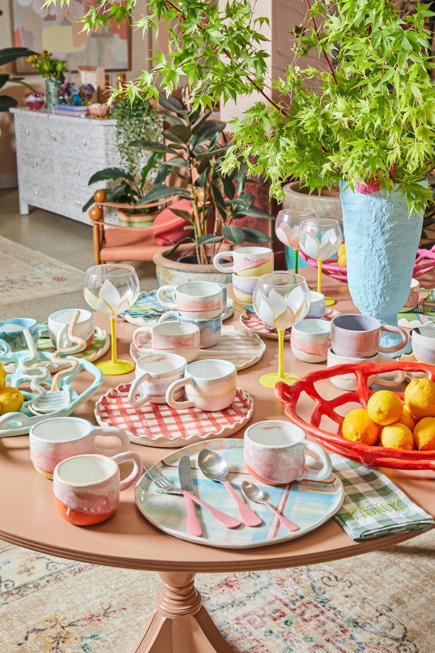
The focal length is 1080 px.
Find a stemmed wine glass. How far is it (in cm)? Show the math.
Location: (281, 312)
Opposite edges: (273, 386), (282, 271)
Span in the image = √((282 - 273)² + (386 - 271)²) = 115 px
True span ≈ 18.1 cm
Depth = focal length × true span / span in the image = 1080 × 18.1 / 115 = 170.0 cm
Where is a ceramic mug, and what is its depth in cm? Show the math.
Location: (69, 441)
Opposite edges: (30, 447), (126, 435)
Span in the image = √((126 - 30)² + (447 - 435)²) = 97 px
True span ≈ 13.2 cm
Depth = focal length × true span / span in the image = 1080 × 13.2 / 97 = 147.0 cm
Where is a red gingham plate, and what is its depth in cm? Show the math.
Location: (170, 420)
Opposite edges: (95, 416), (247, 421)
Span in the image = √((247 - 95)² + (421 - 416)²) = 152 px
True span ≈ 22.7 cm
Depth = focal length × true span / span in the image = 1080 × 22.7 / 152 = 161.3 cm
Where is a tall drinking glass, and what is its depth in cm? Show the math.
Location: (111, 303)
Opposite edges: (109, 263), (115, 373)
Span in the image = √((115 - 109)² + (373 - 263)²) = 110 px
True span ≈ 18.2 cm
Depth = focal length × true span / span in the image = 1080 × 18.2 / 110 = 178.7 cm
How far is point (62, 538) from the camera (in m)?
1.373
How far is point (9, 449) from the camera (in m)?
1.559
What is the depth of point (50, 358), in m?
1.823
